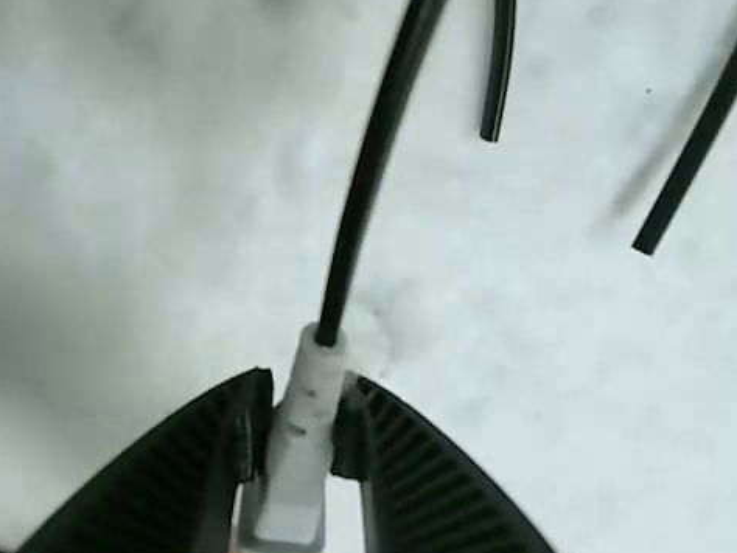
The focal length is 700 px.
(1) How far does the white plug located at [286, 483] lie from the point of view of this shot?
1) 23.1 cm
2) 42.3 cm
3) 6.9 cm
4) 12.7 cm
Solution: 4
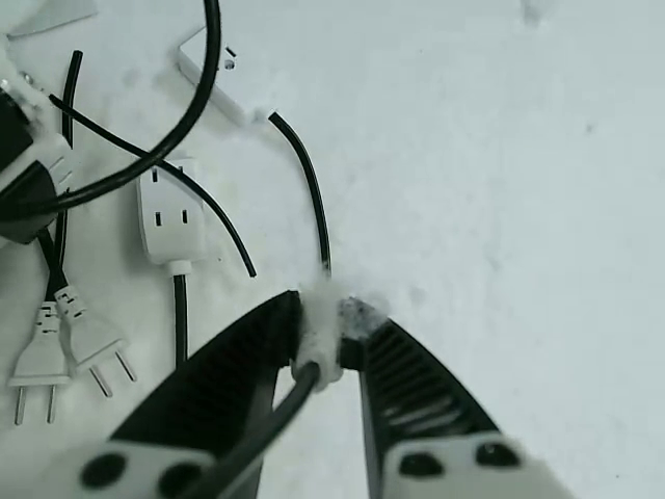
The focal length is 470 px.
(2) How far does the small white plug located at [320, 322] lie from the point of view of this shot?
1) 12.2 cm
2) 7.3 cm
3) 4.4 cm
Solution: 1
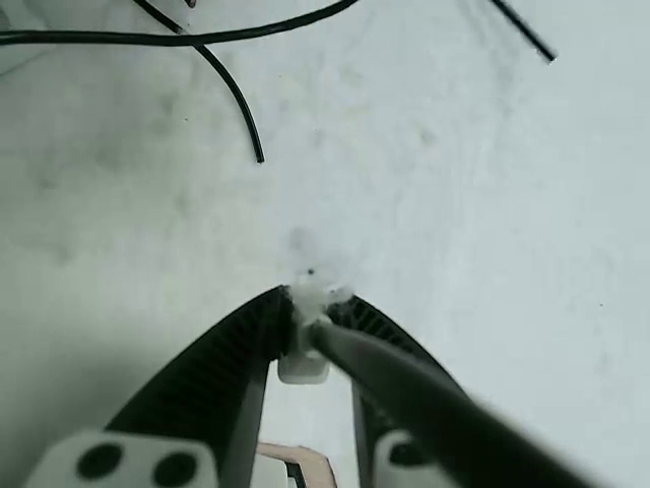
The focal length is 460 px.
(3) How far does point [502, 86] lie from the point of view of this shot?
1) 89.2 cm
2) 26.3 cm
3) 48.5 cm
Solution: 2
